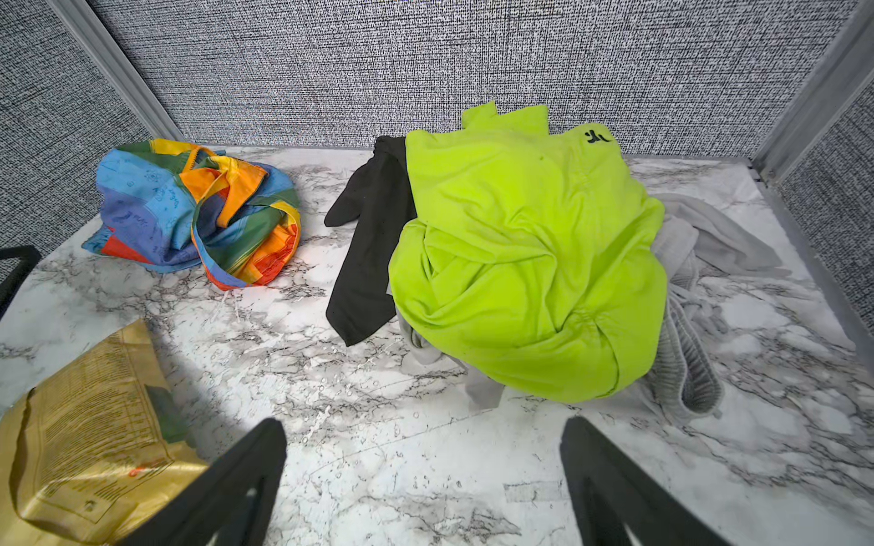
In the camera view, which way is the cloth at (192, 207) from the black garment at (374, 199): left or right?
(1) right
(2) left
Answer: 2
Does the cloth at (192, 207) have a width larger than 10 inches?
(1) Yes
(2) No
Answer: 2
